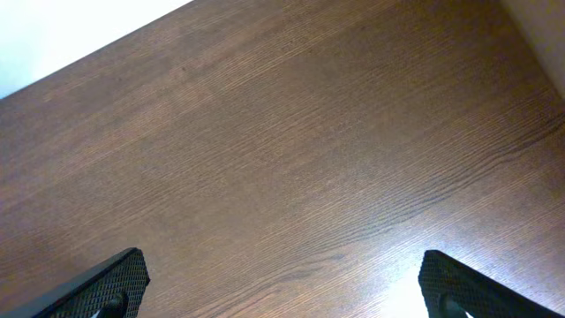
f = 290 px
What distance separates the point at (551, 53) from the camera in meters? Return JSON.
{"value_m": 0.39}

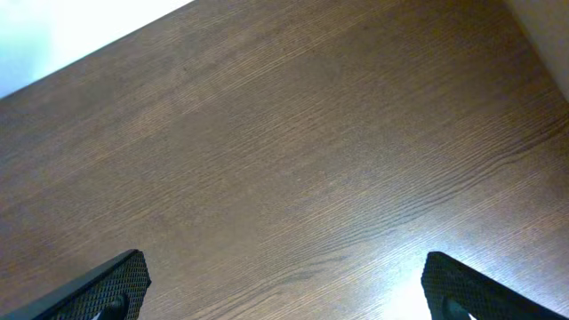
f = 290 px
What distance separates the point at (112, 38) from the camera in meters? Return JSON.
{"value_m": 0.41}

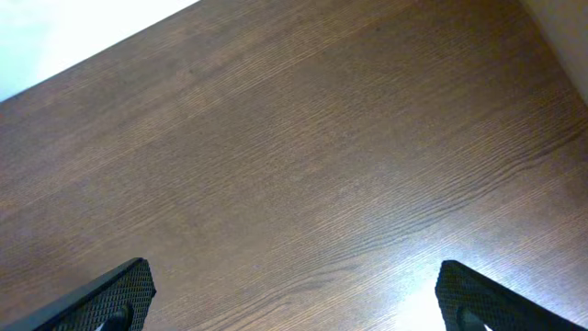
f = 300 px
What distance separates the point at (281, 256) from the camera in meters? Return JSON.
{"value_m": 0.38}

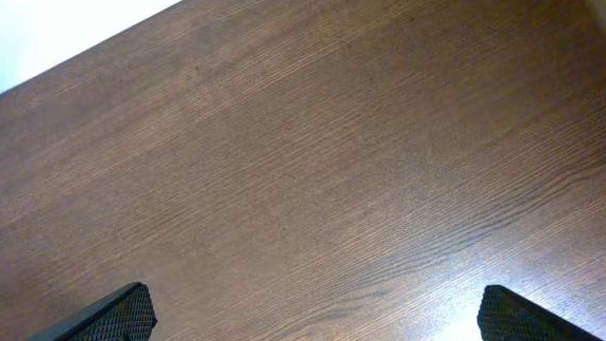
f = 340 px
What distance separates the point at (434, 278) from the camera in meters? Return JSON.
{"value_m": 0.37}

